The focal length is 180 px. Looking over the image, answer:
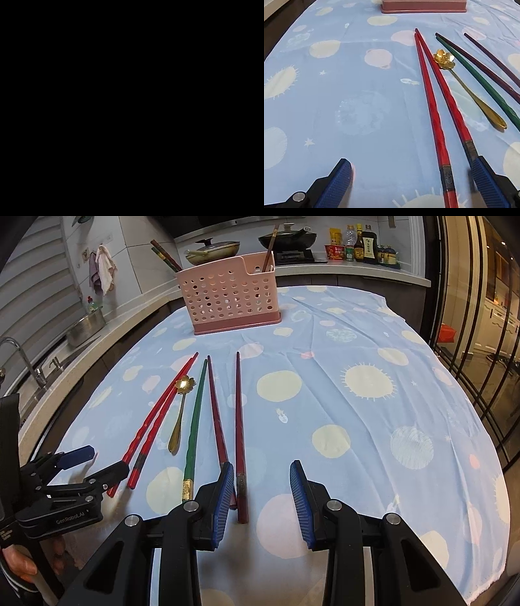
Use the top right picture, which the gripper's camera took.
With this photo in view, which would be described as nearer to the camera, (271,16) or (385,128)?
(385,128)

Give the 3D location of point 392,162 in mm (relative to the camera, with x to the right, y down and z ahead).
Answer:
(0, 43, 129)

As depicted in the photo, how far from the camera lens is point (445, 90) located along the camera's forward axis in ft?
0.562

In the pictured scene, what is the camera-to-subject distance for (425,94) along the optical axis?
17.2 centimetres

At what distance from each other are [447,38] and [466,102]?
127 millimetres

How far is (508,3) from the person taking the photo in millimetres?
422

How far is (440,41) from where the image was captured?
0.239 meters

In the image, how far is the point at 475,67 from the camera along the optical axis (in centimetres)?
19.8

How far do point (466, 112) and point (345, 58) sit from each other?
15.7 centimetres

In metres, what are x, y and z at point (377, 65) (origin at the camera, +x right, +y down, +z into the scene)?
(-0.017, -0.044, 0.206)

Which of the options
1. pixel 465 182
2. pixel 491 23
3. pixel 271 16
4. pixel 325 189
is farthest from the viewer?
pixel 271 16

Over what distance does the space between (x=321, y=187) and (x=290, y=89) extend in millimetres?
150

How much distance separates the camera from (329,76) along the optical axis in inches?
7.91

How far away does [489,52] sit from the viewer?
0.721ft

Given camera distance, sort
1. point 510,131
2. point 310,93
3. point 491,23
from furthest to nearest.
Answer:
point 491,23, point 310,93, point 510,131

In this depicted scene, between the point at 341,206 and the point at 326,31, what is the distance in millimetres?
275

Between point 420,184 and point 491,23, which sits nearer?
point 420,184

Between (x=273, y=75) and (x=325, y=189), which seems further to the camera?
(x=273, y=75)

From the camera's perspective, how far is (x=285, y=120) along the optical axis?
0.162m

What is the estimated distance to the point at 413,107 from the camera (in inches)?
6.40

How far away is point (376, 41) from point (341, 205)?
0.210m

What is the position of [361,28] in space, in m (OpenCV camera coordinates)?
(-0.052, -0.125, 0.278)

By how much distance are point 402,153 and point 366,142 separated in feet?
0.099
